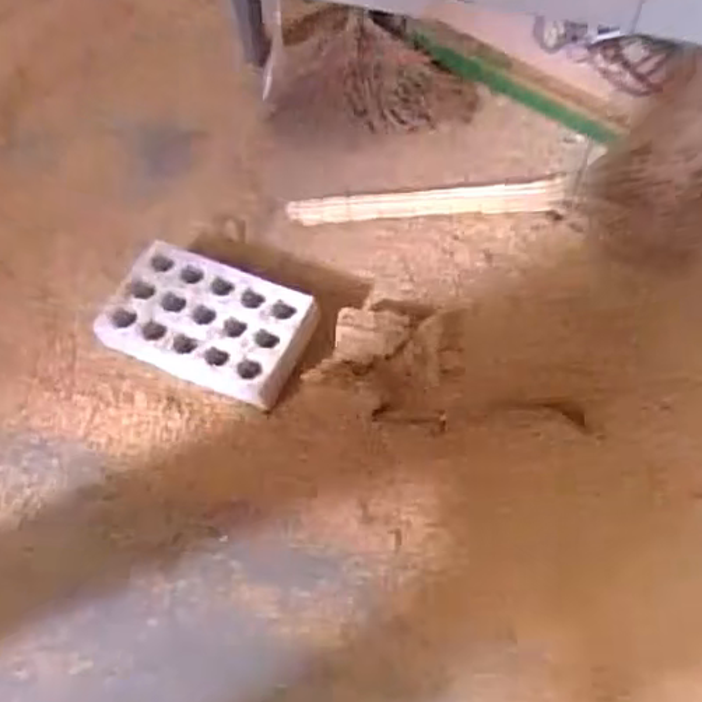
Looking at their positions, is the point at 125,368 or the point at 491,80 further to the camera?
the point at 491,80

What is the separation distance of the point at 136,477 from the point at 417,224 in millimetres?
564

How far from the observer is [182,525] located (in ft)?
3.766

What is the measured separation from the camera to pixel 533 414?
111.3cm

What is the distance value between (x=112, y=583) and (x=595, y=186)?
897 millimetres

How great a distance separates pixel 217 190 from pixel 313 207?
0.155 m

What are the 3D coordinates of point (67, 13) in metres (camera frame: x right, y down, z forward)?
(-0.474, -0.568, 1.436)

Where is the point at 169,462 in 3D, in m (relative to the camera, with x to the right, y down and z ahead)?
(-0.251, 0.155, 1.184)

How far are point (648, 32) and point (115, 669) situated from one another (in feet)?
3.134

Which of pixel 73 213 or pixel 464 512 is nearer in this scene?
pixel 464 512

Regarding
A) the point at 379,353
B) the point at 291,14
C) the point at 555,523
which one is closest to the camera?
the point at 555,523

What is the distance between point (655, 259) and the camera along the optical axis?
4.124ft

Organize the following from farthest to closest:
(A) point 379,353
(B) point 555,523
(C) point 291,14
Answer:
1. (C) point 291,14
2. (A) point 379,353
3. (B) point 555,523

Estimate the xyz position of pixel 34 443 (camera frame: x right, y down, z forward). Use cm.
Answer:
(-44.5, 13.1, 120.9)

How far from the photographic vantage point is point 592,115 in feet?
4.341

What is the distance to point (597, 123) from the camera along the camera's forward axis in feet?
4.438

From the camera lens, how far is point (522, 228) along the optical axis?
4.278 feet

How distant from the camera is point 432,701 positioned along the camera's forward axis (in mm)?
1042

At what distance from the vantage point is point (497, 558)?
107.7 centimetres

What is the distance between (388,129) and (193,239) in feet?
1.208

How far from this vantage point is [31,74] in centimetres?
145.0

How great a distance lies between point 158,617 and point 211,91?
883mm

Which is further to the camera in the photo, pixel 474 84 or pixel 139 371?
pixel 474 84
